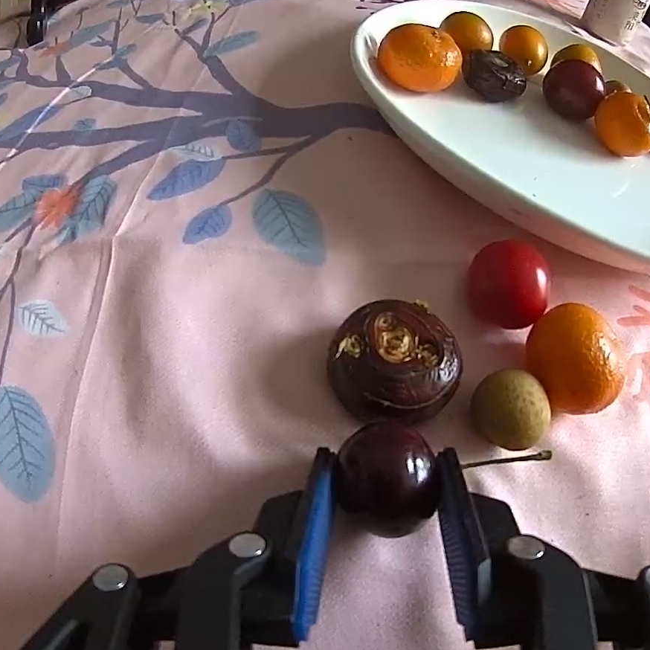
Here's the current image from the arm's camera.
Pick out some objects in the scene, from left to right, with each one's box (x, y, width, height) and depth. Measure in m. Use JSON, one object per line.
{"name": "dark dried date", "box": [327, 300, 135, 124], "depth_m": 0.130}
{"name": "dark dried date", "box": [462, 50, 65, 53], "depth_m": 0.220}
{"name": "red cherry tomato", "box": [467, 239, 83, 90], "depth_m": 0.149}

